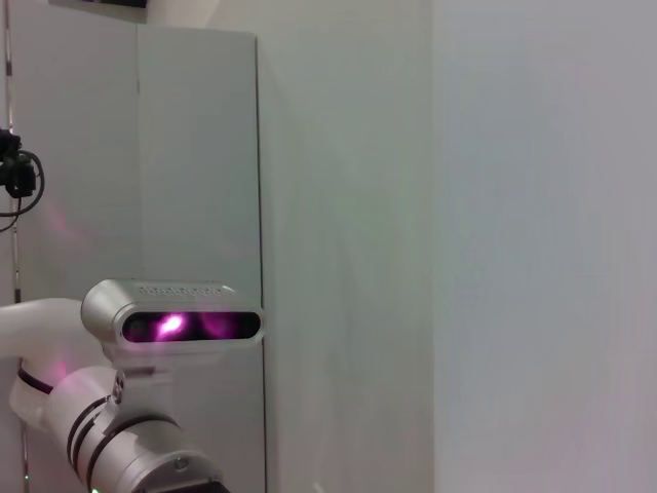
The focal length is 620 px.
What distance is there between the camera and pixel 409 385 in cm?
103.8

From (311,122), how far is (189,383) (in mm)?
752

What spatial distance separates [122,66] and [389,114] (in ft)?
2.631

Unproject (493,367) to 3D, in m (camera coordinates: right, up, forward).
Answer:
(0.173, -0.130, 0.685)

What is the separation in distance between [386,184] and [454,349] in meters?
0.420

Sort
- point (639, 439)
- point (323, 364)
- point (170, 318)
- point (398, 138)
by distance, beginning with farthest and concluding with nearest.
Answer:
point (323, 364) → point (398, 138) → point (639, 439) → point (170, 318)

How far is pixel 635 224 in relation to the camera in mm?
500

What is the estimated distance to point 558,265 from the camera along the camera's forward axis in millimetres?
583

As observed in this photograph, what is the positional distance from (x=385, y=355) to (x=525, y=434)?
0.480 m

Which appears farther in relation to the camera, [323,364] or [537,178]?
[323,364]

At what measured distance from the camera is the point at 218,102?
64.19 inches

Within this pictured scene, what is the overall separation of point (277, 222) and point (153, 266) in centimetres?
33.3

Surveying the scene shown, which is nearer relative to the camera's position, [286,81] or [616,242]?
[616,242]

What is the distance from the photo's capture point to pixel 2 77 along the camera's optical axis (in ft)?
4.756

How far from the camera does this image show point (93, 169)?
152.3 cm

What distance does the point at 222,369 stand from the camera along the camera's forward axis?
5.418 ft

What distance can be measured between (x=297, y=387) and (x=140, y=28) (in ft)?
3.185

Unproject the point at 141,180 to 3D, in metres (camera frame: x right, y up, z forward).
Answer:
(-0.486, 0.171, 1.562)

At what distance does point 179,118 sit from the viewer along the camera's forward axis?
5.236ft

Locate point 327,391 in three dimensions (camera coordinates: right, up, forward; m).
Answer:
(-0.016, -0.308, 1.337)

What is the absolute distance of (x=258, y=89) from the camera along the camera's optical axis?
5.464 ft

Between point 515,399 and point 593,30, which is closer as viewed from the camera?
point 593,30

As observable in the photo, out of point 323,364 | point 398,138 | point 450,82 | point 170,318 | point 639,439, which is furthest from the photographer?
point 323,364
